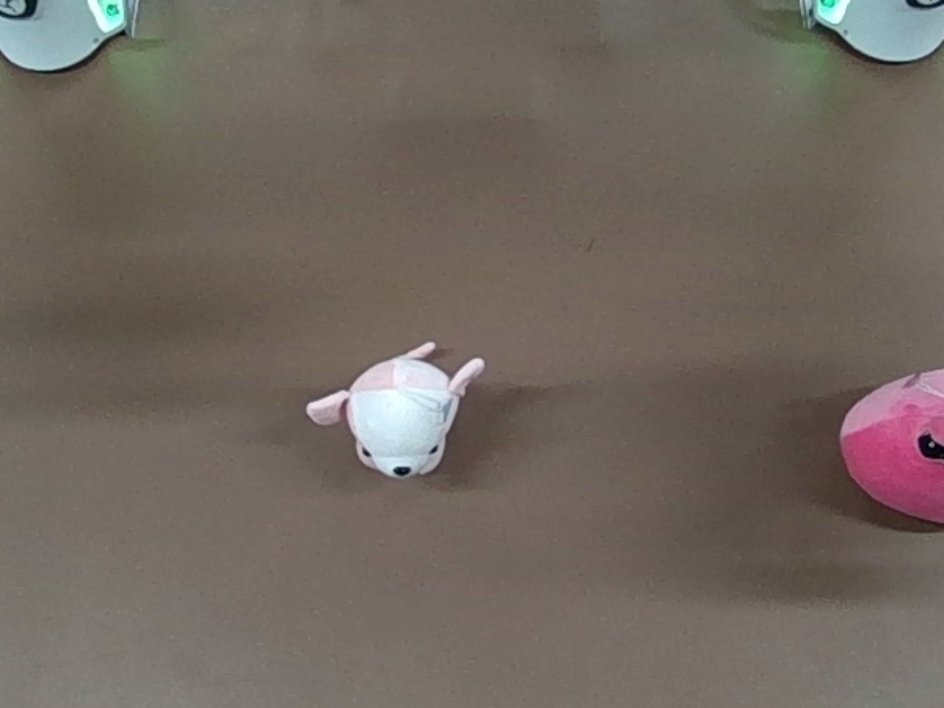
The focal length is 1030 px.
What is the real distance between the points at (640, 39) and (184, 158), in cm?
58.4
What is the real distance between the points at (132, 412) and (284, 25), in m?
0.538
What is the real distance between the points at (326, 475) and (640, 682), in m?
0.387
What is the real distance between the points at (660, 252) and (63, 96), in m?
0.759
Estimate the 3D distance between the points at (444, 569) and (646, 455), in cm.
24.8
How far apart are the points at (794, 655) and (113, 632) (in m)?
0.686
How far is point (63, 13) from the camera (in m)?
1.228
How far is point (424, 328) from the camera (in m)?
1.162
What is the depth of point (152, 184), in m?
1.236
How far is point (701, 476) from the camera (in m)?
1.102
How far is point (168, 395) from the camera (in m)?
1.144
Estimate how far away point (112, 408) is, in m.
1.143
